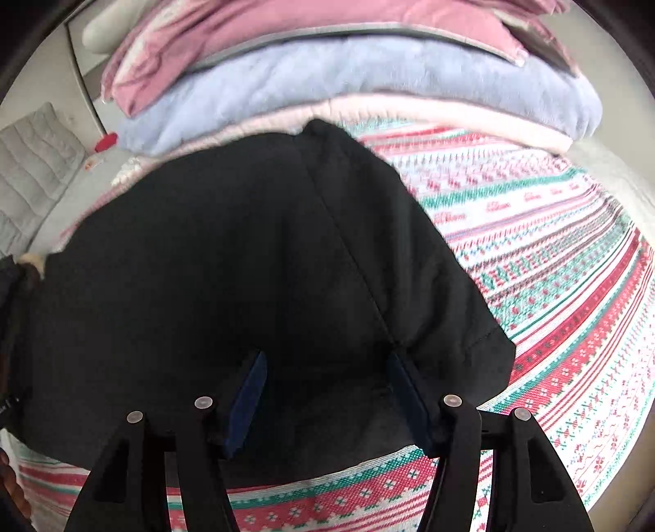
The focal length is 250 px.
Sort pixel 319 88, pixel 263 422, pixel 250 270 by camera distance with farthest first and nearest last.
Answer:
pixel 319 88
pixel 250 270
pixel 263 422

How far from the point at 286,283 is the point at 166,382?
100 mm

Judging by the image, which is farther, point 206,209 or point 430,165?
point 430,165

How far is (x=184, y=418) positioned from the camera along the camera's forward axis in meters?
0.060

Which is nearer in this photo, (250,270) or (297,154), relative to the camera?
(250,270)

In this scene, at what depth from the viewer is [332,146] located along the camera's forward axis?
0.221 metres

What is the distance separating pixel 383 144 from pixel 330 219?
7.87 inches

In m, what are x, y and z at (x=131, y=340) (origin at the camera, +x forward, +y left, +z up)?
(0.138, 0.143, -0.040)

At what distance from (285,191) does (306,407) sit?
156mm

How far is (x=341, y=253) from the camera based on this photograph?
0.513 ft

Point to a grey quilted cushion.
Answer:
[32,163]

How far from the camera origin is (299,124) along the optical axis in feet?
1.112

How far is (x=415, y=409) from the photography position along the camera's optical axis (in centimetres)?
7.7

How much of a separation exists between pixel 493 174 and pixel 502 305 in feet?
0.640

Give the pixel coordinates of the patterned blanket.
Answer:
[552,262]

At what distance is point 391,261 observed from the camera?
14.8 centimetres

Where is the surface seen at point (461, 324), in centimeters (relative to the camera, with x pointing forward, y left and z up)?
(12.6, -7.3, -2.2)

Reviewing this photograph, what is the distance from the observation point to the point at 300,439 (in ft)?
0.360

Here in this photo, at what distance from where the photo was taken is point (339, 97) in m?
0.300
